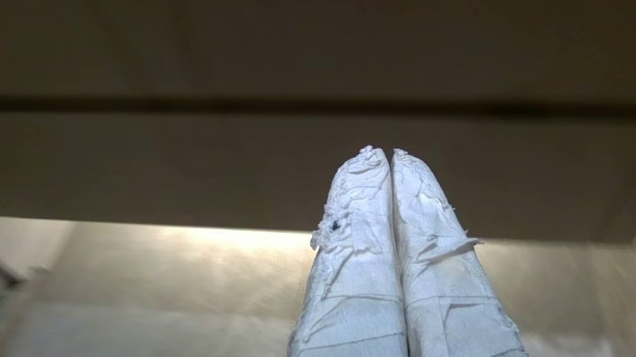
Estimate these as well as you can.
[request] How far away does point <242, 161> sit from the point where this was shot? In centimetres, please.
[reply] Point <242, 161> is at a depth of 68.2 centimetres.
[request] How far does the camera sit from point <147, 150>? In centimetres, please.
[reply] In this image, the depth of point <147, 150> is roughly 69.2 centimetres.
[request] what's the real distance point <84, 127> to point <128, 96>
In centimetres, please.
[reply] The actual distance between point <84, 127> and point <128, 96> is close to 10.7 centimetres.
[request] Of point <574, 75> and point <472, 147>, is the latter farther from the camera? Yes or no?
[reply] yes
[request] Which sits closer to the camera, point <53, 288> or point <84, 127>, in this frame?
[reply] Out of point <53, 288> and point <84, 127>, closest to the camera is point <84, 127>.
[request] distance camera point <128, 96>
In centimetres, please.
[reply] Point <128, 96> appears at a camera distance of 61.6 centimetres.
